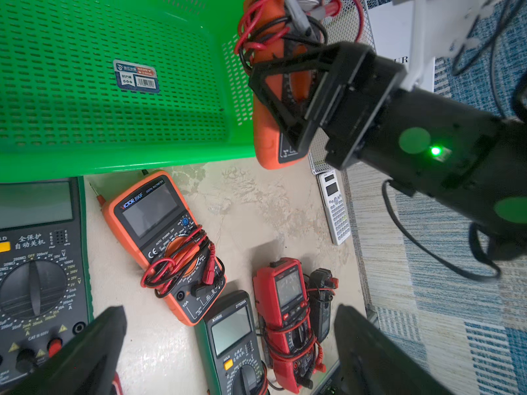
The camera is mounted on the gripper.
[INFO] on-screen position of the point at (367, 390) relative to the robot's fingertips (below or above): below
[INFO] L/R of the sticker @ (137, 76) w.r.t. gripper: left
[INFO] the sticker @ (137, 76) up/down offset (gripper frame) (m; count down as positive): -0.083
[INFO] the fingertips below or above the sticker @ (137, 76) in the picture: below
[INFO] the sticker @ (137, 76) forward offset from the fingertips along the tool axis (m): 0.254
